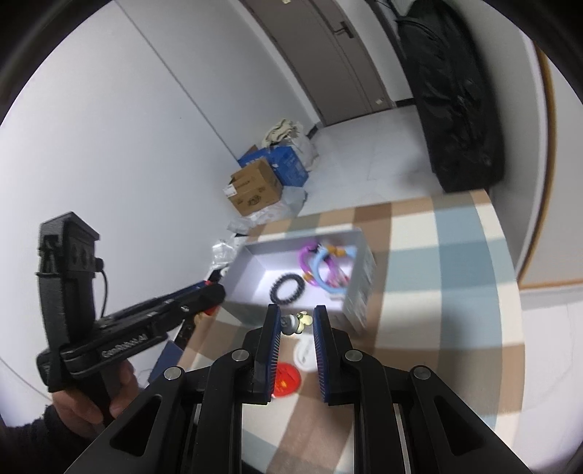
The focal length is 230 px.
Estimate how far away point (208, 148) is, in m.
1.176
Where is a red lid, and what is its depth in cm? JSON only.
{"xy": [288, 379], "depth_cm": 20.4}
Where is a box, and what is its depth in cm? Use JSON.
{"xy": [254, 188], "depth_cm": 116.8}
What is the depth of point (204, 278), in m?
1.143
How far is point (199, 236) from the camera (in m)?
1.126
